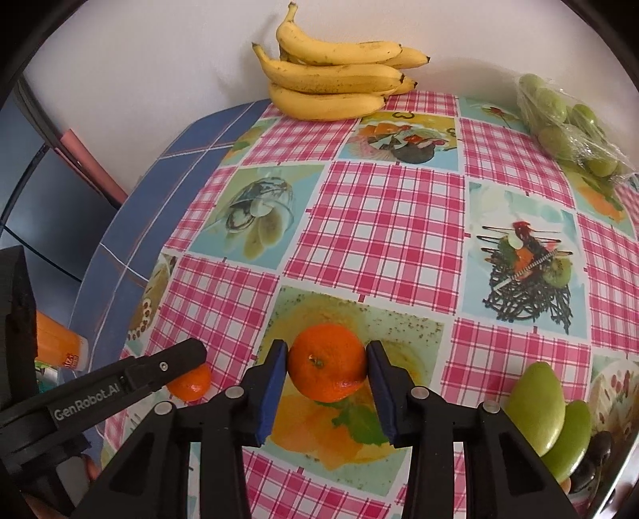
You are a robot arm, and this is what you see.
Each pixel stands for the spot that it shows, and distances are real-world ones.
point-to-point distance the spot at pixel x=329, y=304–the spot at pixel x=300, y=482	12.3 cm
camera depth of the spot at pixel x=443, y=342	13.3 cm
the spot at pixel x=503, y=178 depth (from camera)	16.5 cm
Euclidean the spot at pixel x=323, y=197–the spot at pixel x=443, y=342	14.9 cm
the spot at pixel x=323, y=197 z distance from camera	20.3 cm
